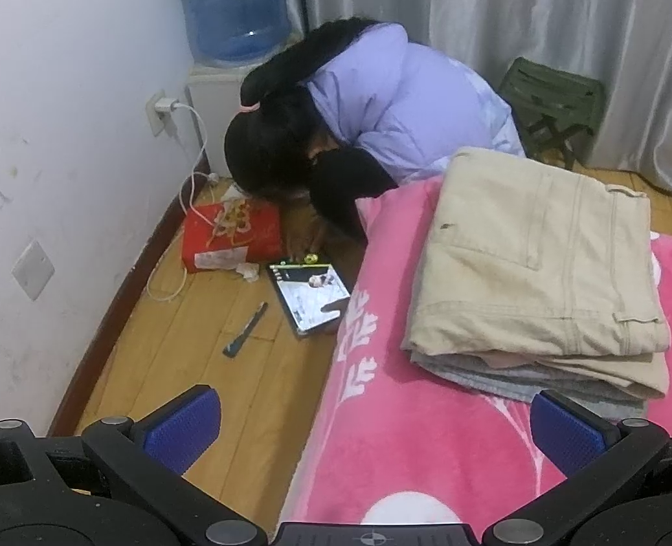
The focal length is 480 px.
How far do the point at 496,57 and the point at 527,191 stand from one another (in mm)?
982

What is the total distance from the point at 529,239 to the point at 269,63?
526 millimetres

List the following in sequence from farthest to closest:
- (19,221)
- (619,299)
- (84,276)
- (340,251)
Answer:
(340,251)
(84,276)
(19,221)
(619,299)

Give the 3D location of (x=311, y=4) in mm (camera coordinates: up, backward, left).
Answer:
(727, -1185, 79)

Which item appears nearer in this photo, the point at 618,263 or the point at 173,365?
the point at 618,263

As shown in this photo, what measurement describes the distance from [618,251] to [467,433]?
0.713 ft

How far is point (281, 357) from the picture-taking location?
40.09 inches

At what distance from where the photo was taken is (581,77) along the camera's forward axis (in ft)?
3.82

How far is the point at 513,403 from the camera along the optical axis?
40.5 centimetres

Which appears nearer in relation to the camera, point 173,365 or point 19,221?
point 19,221

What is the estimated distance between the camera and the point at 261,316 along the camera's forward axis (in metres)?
1.08

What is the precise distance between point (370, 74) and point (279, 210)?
53.1cm

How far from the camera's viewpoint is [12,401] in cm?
75.1

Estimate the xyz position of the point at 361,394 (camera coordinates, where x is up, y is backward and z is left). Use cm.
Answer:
(-11.2, -44.0, -2.3)

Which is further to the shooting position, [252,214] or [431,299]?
[252,214]

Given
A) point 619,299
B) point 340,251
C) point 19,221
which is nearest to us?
point 619,299

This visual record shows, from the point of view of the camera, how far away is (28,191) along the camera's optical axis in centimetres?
74.9

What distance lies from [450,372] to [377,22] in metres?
0.68

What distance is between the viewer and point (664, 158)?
1208mm

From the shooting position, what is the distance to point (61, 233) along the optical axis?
0.86 m

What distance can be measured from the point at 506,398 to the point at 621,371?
108mm

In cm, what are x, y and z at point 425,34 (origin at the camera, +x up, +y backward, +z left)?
(62.9, -116.7, -22.4)

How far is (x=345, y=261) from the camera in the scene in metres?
1.15
